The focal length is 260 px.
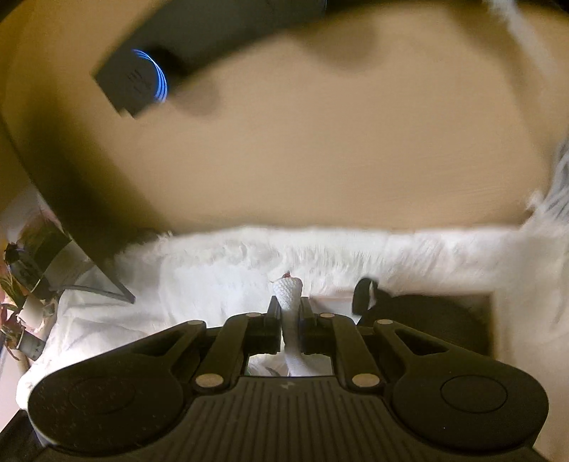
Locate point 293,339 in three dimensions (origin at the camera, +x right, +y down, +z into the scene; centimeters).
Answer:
(0.2, 4.1, 10.6)

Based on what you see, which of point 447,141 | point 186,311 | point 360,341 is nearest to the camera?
point 360,341

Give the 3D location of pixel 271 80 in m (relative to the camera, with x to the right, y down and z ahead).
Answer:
(-0.015, -0.138, 0.193)

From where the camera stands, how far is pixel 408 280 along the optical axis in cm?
25.9

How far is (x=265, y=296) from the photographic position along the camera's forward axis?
0.338 metres

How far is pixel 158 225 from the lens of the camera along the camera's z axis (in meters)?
0.430

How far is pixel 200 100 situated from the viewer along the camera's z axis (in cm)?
22.5

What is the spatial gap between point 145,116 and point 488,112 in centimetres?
35.1

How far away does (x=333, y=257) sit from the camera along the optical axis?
0.304m

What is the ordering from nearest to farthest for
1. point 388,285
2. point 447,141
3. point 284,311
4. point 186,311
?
point 284,311
point 447,141
point 388,285
point 186,311

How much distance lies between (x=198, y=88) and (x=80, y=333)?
614mm

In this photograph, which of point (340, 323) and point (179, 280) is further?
point (179, 280)

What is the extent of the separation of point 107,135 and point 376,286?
40.3cm

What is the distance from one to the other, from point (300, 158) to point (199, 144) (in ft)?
0.384

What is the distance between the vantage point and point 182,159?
298 millimetres

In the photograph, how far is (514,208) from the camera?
203mm

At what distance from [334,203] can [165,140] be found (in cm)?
21.6

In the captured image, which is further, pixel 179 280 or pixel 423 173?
pixel 179 280

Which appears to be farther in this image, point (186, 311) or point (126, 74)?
point (186, 311)

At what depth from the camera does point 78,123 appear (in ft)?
0.915

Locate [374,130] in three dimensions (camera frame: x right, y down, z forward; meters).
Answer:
(0.073, -0.096, 0.205)

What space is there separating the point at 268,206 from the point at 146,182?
0.650ft

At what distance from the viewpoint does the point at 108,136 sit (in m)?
0.291
